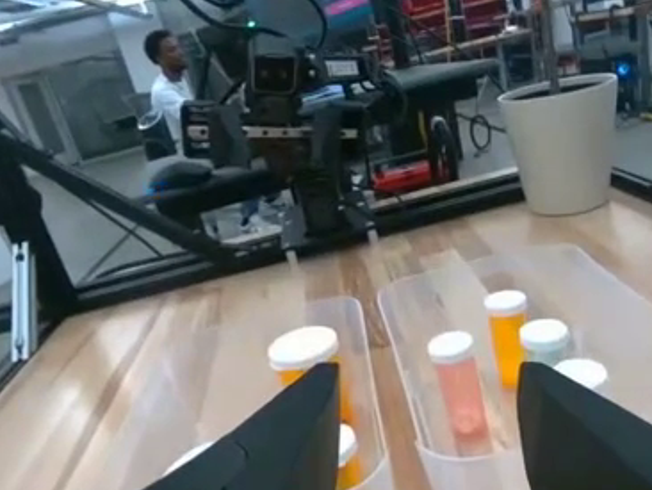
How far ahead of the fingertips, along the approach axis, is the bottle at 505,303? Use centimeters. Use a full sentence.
Depth-wise, along the approach, the bottle at 505,303 lies in front of the fingers by 25 centimeters.

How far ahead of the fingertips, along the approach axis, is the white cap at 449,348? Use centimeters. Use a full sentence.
Depth-wise, along the approach, the white cap at 449,348 lies in front of the fingers by 22 centimeters.

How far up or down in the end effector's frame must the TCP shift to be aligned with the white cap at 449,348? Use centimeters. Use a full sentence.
The up/down offset of the white cap at 449,348 from the tool axis, in gripper coordinates, is 11 centimeters down.

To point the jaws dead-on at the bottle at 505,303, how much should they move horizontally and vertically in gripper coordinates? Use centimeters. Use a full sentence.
To line the gripper up with the bottle at 505,303 in its own frame, it should move 8 centimeters right and 9 centimeters down.

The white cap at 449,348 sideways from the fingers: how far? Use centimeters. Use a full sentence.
Compared with the fingertips, the white cap at 449,348 sits off to the side by 4 centimeters right.

